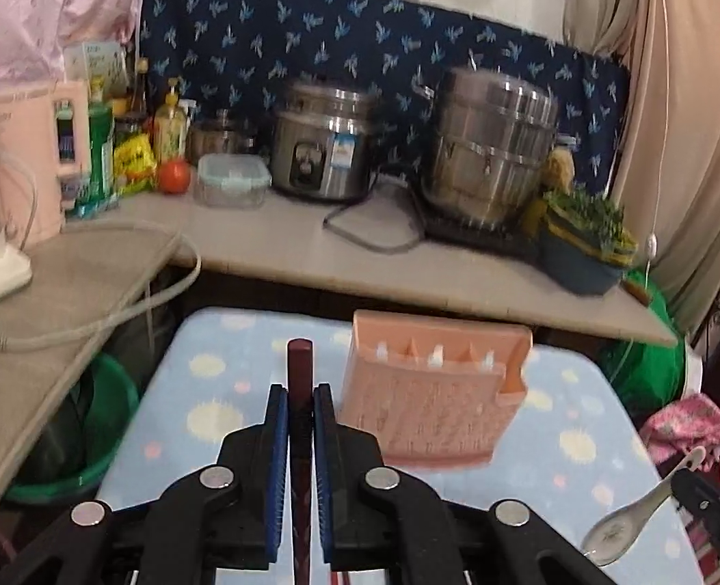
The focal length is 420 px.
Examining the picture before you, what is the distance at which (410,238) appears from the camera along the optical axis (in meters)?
0.879

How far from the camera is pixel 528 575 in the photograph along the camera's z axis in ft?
0.163

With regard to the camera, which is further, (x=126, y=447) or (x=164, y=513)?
(x=126, y=447)

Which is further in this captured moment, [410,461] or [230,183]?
[230,183]

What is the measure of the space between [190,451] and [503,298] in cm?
58.2

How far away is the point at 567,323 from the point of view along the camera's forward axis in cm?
73.1

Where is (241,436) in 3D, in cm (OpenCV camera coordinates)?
(-2.8, 3.5, 9.5)

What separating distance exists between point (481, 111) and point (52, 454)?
966 mm

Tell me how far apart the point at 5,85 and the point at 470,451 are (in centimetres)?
95.3

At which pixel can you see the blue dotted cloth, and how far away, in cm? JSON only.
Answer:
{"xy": [593, 458], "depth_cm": 46.7}

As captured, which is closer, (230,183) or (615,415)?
(615,415)

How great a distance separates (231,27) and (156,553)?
122.7cm

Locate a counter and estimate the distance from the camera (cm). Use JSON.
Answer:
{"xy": [368, 260], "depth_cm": 74.9}

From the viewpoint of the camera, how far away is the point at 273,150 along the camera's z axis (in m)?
0.906

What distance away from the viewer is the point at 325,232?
0.819 meters

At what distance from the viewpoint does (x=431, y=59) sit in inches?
39.76

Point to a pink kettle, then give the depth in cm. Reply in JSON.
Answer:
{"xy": [32, 165], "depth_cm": 46.1}

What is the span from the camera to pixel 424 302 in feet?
2.272

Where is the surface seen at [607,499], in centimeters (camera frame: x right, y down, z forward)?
(31.6, 25.2, 40.9)

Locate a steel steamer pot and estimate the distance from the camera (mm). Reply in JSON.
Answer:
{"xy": [494, 151], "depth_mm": 779}

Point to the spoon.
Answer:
(634,517)

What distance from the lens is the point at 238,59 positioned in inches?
39.87

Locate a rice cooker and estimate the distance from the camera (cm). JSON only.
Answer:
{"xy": [323, 147], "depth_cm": 85.1}
